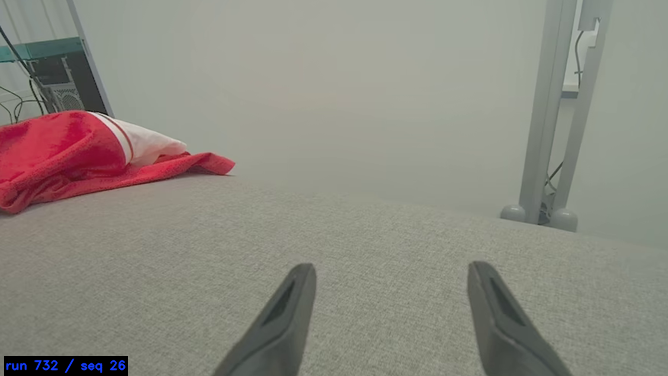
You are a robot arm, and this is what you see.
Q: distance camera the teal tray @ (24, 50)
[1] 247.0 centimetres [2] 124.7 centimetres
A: 2
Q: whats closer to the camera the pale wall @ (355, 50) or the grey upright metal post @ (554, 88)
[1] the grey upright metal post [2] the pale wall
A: 1
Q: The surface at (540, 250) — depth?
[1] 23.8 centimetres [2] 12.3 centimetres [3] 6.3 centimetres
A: 1
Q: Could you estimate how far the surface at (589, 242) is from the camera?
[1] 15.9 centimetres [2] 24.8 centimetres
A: 2
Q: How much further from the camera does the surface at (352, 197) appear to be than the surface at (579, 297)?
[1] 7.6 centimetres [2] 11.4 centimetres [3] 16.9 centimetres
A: 3
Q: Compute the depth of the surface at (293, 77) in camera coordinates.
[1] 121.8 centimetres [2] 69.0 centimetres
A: 2
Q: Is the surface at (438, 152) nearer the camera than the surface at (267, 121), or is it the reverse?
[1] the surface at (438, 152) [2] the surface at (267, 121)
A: 1
